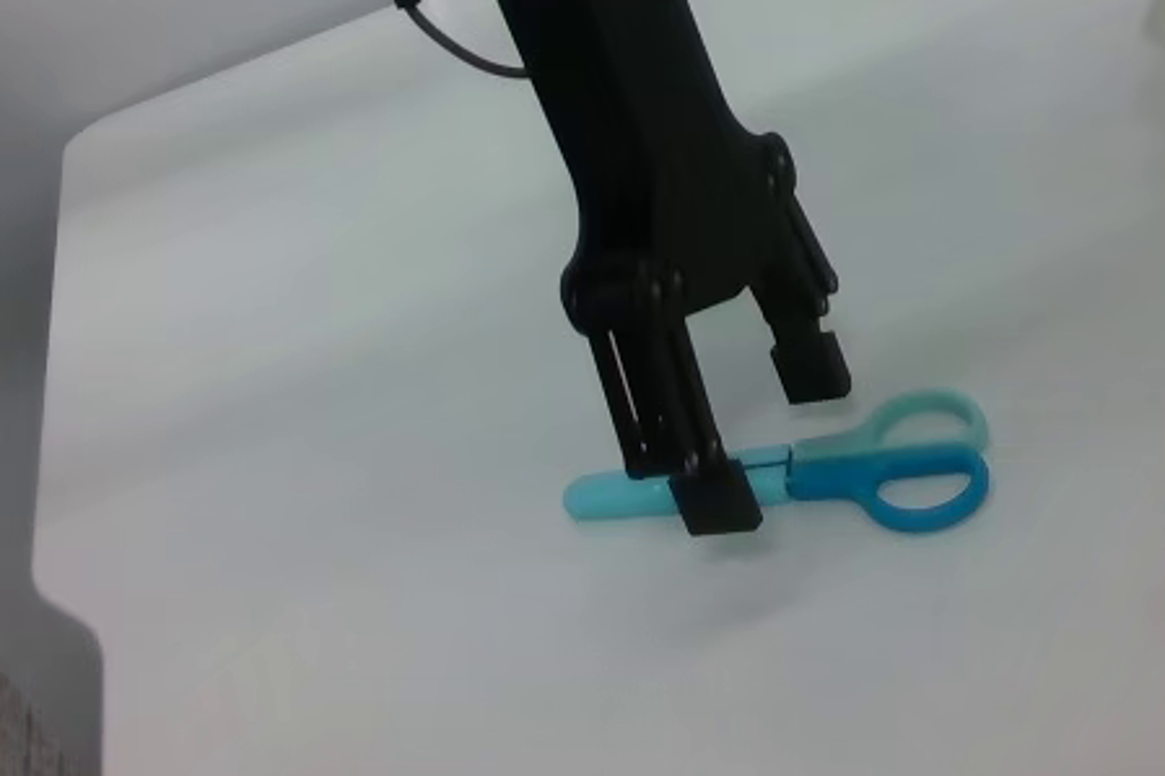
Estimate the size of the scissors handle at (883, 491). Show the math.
Real span ≈ 5.2 cm
Edge pixels: (795, 498), (987, 484)
Apparent span = √((987 − 795)² + (498 − 484)²) = 193 px
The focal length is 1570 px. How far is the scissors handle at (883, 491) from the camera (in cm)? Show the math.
Depth = focal length × real span / apparent span = 1570 × 5.2 / 193 = 42.3 cm
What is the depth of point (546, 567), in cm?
44.1
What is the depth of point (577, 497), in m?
0.455
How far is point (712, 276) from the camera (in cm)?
38.4
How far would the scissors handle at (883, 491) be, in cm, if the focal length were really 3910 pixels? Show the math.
Depth = focal length × real span / apparent span = 3910 × 5.2 / 193 = 105.3 cm
